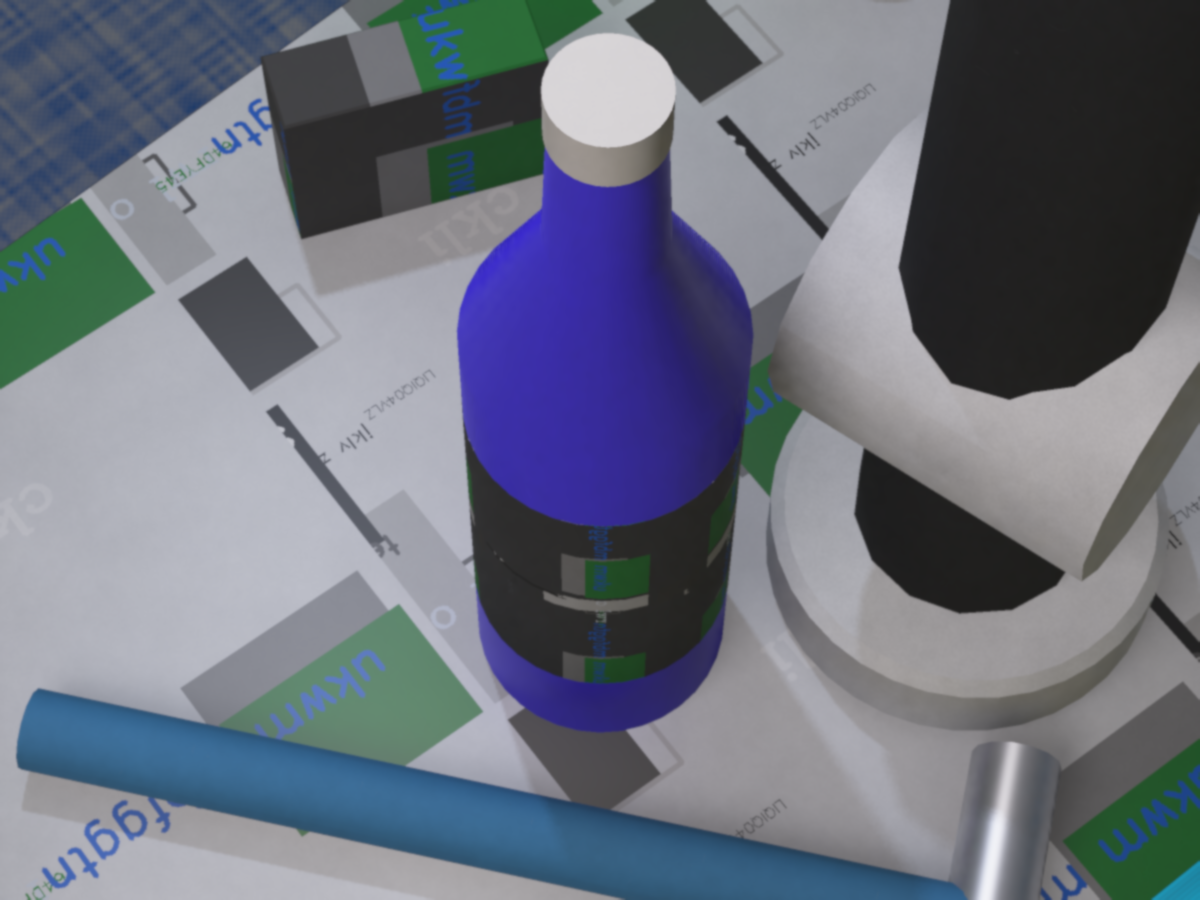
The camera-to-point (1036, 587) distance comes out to 934 mm.
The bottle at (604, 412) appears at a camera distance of 781 mm.
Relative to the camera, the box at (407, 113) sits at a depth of 986 mm.
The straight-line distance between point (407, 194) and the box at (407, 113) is 48 mm.
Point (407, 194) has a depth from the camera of 1029 mm.
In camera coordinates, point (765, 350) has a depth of 1018 mm.
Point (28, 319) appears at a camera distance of 1021 mm.
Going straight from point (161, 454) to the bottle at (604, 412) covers 260 mm.
